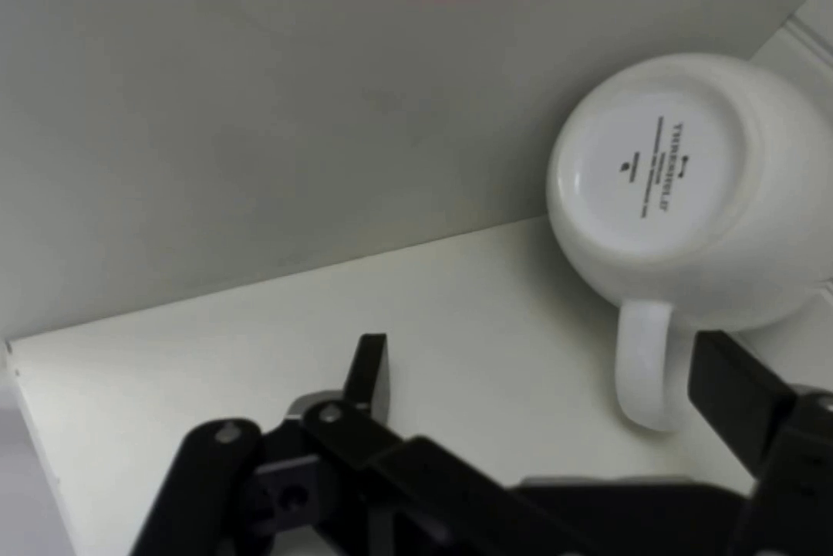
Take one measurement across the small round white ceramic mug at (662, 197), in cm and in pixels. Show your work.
Real span ≈ 9.8 cm
Opposite edges: (578, 105), (775, 321)
Apparent span = √((775 - 578)² + (321 - 105)²) = 292 px
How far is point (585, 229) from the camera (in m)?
0.19
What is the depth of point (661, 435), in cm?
20.7
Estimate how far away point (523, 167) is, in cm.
20.8
